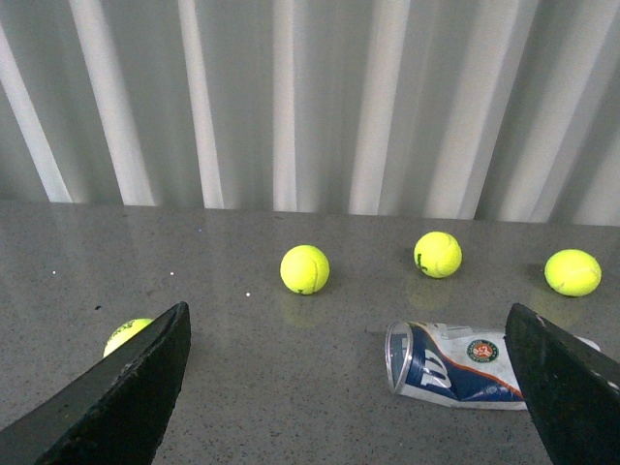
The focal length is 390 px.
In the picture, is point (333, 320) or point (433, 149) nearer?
point (333, 320)

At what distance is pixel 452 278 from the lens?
0.592 m

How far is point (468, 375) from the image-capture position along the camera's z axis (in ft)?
1.163

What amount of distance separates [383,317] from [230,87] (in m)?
0.442

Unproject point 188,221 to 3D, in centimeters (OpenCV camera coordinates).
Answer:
(-22.0, -3.0, 70.2)

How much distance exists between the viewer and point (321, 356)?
446 mm

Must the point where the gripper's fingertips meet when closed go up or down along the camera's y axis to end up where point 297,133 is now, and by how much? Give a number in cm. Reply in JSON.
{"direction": "up", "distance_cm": 20.0}

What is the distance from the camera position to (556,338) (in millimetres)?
84

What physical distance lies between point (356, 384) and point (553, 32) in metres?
0.605

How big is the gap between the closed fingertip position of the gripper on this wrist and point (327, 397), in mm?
331

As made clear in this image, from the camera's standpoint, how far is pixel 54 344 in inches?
17.38

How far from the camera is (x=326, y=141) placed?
0.693m

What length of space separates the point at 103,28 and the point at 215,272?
40.0cm

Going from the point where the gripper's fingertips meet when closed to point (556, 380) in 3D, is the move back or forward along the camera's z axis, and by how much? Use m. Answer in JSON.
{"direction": "back", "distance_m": 0.020}

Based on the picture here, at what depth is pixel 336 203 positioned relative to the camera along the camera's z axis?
76.5cm

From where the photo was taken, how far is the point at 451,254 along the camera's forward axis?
555 millimetres

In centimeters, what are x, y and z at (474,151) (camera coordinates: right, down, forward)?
(28.9, -15.2, 67.6)

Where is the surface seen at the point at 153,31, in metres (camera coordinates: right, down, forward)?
(-0.244, -0.322, 0.598)

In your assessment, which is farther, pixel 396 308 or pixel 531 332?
pixel 396 308

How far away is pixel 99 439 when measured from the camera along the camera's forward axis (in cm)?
6.4

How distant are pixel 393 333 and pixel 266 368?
0.473 ft

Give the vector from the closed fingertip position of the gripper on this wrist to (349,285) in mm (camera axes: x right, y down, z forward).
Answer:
(49, 48, 463)

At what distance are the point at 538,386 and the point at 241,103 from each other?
65.3cm

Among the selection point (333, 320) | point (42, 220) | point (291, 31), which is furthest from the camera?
point (42, 220)

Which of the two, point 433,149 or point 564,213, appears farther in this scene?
point 564,213

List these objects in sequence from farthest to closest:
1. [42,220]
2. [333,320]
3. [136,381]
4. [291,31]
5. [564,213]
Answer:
[564,213], [42,220], [291,31], [333,320], [136,381]

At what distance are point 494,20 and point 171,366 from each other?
0.674 m
